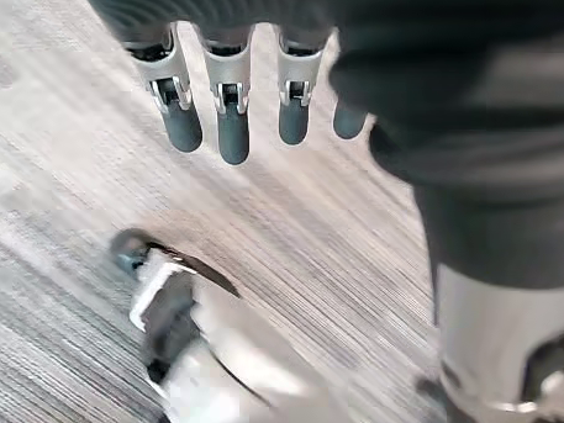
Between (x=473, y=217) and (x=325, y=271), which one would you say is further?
(x=325, y=271)

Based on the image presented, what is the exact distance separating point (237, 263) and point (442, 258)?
491 millimetres

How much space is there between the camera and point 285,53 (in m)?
0.112

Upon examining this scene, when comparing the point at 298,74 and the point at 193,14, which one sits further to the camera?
the point at 298,74

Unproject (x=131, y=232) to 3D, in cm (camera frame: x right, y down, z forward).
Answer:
(-21.4, 2.9, 51.7)

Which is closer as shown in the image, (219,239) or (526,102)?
(526,102)

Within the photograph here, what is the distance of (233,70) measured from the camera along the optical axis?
0.375ft

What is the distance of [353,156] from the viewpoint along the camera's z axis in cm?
61.9

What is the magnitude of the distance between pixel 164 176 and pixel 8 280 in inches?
9.59

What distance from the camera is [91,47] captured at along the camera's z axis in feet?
1.700

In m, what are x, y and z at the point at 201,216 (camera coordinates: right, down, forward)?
(-0.119, 0.007, 0.540)

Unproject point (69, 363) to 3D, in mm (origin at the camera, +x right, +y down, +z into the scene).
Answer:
(-280, 200, 481)

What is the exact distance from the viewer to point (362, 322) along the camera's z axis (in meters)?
0.588

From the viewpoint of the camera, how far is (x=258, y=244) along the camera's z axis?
1.818 feet

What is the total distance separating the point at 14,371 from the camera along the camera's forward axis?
46.0cm

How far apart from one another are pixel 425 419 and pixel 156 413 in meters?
0.409

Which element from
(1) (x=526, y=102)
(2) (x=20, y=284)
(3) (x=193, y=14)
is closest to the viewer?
(1) (x=526, y=102)

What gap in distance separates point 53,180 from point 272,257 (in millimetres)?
327

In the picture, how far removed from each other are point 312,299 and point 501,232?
1.730 feet

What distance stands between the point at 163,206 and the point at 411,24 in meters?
0.519

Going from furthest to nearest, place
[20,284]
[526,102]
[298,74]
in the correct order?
[20,284] > [298,74] > [526,102]

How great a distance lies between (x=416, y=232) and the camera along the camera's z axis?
64.2 centimetres

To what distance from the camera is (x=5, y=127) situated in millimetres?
485
